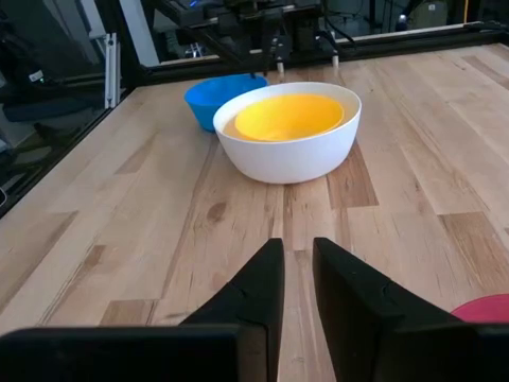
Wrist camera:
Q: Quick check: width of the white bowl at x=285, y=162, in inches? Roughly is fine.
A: 5
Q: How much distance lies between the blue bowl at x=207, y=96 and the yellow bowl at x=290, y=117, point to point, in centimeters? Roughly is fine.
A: 16
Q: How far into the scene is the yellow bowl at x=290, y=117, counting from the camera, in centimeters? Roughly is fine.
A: 42
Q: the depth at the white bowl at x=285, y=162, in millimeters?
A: 323
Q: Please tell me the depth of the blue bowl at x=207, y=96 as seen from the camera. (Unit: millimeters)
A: 513
